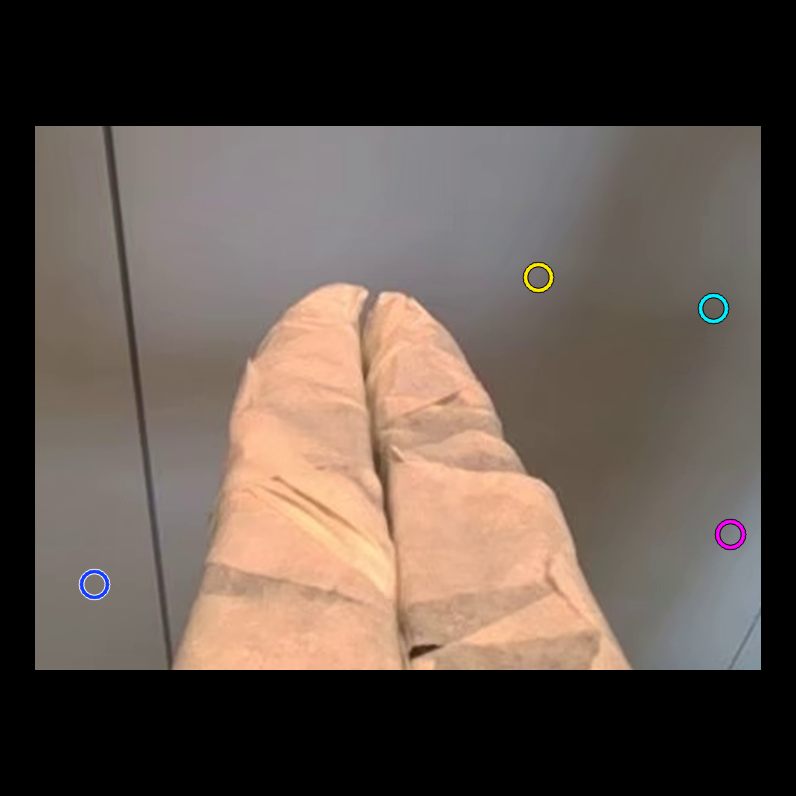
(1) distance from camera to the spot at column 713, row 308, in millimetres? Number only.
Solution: 688
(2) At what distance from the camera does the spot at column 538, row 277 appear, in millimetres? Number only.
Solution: 658
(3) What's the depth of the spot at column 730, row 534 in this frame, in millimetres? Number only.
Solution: 852
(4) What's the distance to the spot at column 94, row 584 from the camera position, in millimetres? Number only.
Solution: 844
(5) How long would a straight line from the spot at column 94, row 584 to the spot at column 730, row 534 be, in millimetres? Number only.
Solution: 468
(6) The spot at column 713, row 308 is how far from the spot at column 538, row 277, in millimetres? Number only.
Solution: 108
